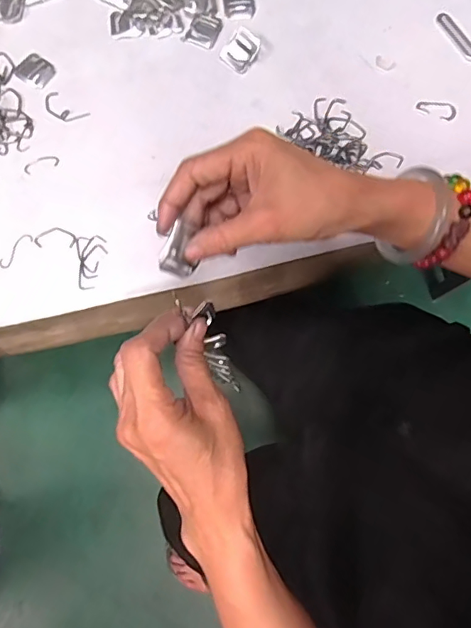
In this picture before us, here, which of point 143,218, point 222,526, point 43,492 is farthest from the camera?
point 43,492

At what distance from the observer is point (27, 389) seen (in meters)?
1.31

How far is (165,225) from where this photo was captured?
1.002 ft

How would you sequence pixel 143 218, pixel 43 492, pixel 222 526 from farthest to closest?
pixel 43 492 → pixel 143 218 → pixel 222 526

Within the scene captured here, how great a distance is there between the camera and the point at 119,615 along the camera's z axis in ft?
3.82

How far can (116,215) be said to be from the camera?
1.549 feet

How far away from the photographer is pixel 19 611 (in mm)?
1098

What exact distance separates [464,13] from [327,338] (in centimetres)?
35.8

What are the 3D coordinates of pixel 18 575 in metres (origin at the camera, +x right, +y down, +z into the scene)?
(-0.482, 0.582, 1.123)

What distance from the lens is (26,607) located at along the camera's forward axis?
43.39 inches

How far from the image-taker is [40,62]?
50.3 centimetres

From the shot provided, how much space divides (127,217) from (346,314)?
296 mm

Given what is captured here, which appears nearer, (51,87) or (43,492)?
(51,87)

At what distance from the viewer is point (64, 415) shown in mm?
1339

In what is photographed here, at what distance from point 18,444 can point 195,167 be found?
116.9cm

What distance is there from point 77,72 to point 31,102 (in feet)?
0.18

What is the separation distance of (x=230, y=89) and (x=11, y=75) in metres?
0.22

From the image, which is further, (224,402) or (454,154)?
(454,154)

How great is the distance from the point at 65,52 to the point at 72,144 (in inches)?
4.04

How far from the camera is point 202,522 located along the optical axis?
0.955 feet

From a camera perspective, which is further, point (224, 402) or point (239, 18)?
point (239, 18)

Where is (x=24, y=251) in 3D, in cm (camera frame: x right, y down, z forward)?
(-19.5, -5.8, 46.5)

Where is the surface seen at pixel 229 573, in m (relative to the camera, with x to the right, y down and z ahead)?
(-0.003, 0.149, 0.292)
